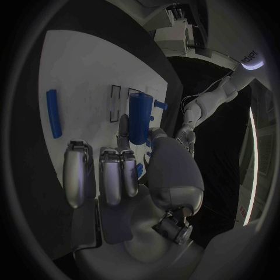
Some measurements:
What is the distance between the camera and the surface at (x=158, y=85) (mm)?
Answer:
Estimated at 247 mm.
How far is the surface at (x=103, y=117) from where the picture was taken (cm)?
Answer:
13.9 cm from the camera.
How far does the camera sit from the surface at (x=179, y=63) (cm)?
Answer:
I'd estimate 97.0 cm.
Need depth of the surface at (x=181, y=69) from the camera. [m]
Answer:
0.970 m from the camera.
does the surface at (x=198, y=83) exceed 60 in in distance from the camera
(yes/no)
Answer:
no
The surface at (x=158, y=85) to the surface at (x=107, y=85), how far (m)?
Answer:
0.193 m or so.
